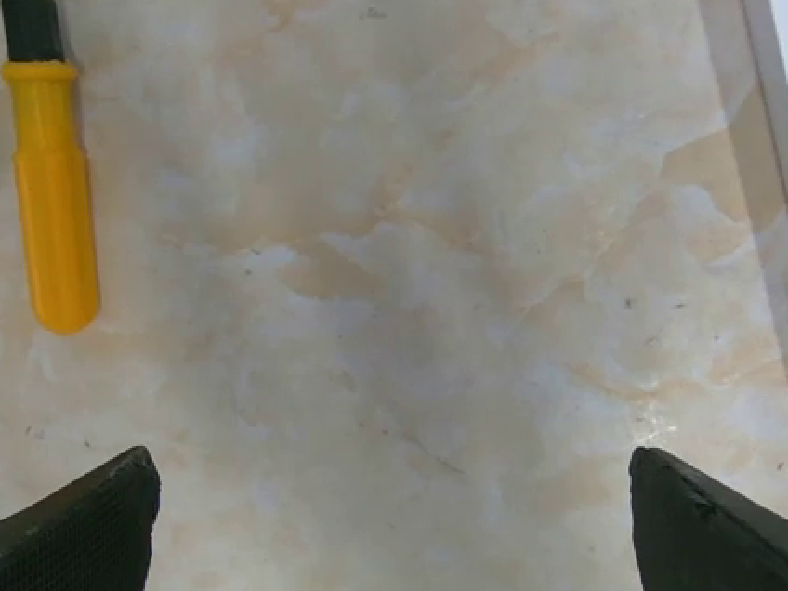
> Should the end effector go left or right so it's aligned with the yellow-handled screwdriver located at (52, 181)?
Left.
> Tell me the distance from the viewpoint to the yellow-handled screwdriver located at (52, 181).
212 mm.
